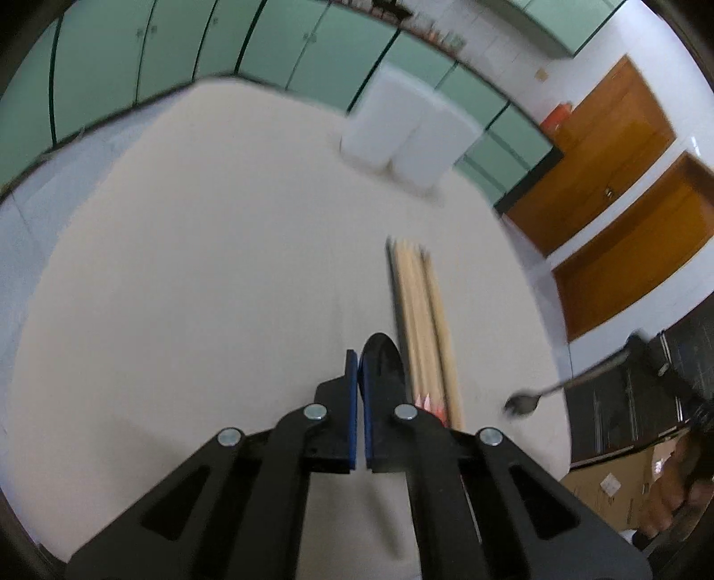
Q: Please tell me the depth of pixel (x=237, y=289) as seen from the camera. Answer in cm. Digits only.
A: 16.5
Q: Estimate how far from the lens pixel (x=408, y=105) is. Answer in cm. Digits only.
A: 24.7
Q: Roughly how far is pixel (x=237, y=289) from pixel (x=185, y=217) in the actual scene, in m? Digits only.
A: 0.074
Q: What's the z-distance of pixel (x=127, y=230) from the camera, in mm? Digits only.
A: 140
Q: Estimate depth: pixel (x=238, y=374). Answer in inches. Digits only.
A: 5.5
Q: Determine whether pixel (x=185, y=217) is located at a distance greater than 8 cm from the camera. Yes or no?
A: Yes.
